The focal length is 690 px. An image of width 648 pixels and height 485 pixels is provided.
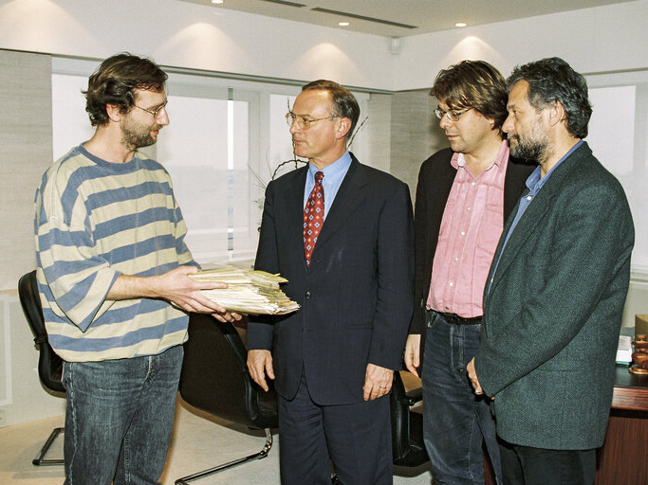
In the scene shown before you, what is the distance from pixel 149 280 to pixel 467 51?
455 cm

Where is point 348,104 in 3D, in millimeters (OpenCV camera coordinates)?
(91, -508, 2549)

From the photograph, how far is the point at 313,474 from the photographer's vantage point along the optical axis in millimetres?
2494

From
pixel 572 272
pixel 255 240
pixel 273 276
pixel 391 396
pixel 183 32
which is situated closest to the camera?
pixel 572 272

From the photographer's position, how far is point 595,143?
5.82m

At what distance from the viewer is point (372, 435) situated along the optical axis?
8.00 feet

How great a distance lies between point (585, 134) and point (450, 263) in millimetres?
650

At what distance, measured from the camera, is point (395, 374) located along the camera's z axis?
2.76 metres

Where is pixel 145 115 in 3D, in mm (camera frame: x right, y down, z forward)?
(-581, -416, 2255)

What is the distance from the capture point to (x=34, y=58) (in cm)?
442

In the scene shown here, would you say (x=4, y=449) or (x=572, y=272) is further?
(x=4, y=449)

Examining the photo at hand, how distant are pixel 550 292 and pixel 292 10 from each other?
4.07 meters

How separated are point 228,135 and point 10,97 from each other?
1.93 meters

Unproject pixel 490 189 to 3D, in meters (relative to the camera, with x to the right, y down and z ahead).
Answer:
(0.59, -0.19, 2.44)

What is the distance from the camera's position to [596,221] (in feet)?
5.96

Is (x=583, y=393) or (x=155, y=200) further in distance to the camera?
(x=155, y=200)

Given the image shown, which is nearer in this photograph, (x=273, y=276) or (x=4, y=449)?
(x=273, y=276)

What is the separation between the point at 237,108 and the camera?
5929 millimetres

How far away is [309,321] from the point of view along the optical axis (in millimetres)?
2408

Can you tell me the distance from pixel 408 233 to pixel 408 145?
14.4 feet

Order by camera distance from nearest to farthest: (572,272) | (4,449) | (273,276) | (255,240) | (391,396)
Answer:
1. (572,272)
2. (273,276)
3. (391,396)
4. (4,449)
5. (255,240)

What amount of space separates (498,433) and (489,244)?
2.18 feet

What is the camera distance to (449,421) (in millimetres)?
2481
